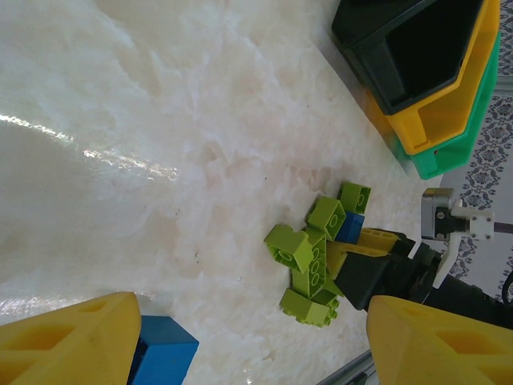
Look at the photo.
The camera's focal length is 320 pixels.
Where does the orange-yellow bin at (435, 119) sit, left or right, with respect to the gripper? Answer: right
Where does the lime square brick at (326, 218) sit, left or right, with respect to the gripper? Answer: right
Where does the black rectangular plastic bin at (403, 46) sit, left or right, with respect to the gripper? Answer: right
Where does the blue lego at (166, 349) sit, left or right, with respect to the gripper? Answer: left
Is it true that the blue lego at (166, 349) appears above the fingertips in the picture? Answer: no
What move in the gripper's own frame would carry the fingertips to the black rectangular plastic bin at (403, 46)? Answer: right by 15.5 cm, up by 6.9 cm and forward by 29.1 cm
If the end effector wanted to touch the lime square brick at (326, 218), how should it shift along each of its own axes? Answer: right by 6.9 cm, down by 7.8 cm and forward by 18.8 cm
